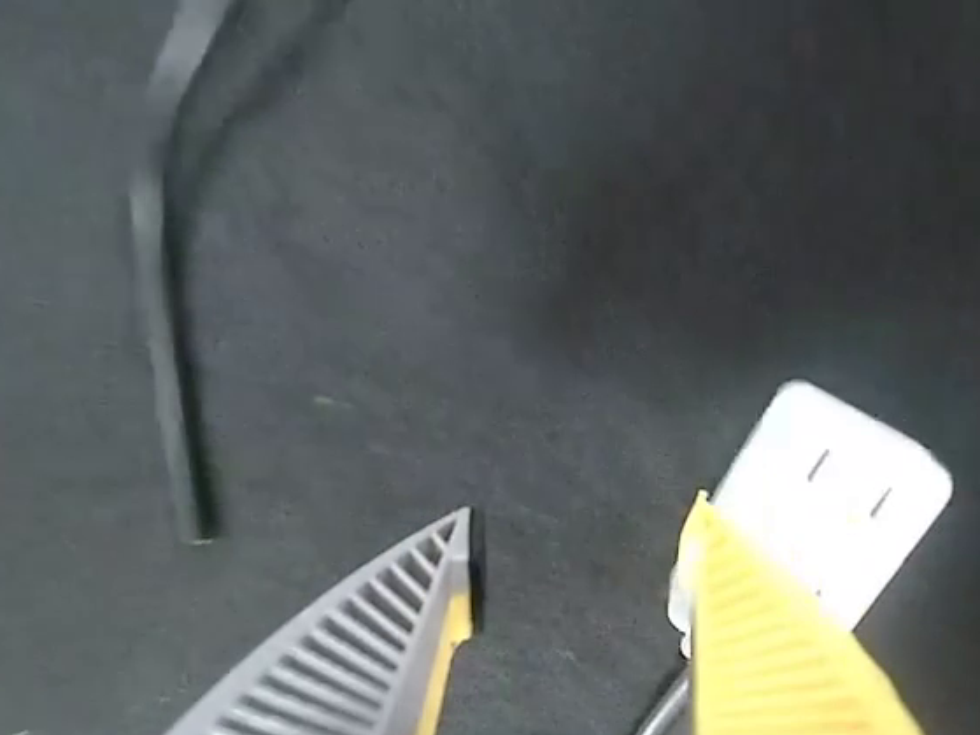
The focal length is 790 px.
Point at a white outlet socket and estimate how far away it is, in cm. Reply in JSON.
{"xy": [840, 500], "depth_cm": 14.1}
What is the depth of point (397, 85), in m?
0.146
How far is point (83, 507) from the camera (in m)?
0.175
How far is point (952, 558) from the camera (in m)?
0.149
